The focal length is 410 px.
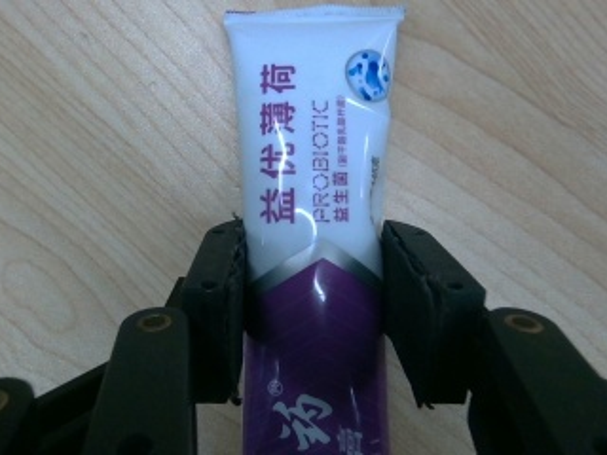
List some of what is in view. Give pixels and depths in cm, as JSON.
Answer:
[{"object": "table", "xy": [21, 190], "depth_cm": 10.9}, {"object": "toothpaste tube", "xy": [315, 190], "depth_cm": 8.2}]

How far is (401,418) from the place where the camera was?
0.369 ft

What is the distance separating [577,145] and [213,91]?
10.1 cm

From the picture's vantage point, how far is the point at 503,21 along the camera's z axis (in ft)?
0.383

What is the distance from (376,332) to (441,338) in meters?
0.016

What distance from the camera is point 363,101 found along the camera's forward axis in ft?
0.272

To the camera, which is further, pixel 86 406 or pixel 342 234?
pixel 342 234

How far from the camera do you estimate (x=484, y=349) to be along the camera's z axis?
0.067 m

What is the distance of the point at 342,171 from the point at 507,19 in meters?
0.076

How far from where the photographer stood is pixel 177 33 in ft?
0.368

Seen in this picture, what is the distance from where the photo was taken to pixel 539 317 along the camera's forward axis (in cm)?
6.9

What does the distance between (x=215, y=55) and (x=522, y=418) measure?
0.107 meters

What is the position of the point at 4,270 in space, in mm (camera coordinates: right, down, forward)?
(-82, 12, 108)

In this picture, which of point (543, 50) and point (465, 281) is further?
point (543, 50)

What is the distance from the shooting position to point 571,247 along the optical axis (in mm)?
116

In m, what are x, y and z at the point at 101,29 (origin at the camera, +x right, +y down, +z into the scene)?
(-0.056, -0.055, 0.111)

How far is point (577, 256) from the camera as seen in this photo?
0.381 ft

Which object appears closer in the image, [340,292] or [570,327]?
[340,292]
